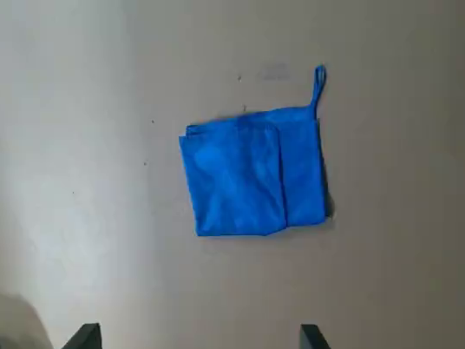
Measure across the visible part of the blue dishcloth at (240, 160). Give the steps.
Physical size ≈ 17.1 cm
Endpoints: (184, 171), (320, 145)
Size in the image = √((320 - 184)² + (171 - 145)²) = 138 px
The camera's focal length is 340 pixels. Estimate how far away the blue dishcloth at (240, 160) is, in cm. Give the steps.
Distance = focal length · physical size / size in the image = 340 · 17.1 / 138 = 42.1 cm
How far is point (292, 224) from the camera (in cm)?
42.6
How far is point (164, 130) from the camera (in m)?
0.431
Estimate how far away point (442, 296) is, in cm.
43.0
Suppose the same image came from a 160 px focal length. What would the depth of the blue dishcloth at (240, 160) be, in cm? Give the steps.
Distance = focal length · physical size / size in the image = 160 · 17.1 / 138 = 19.8 cm
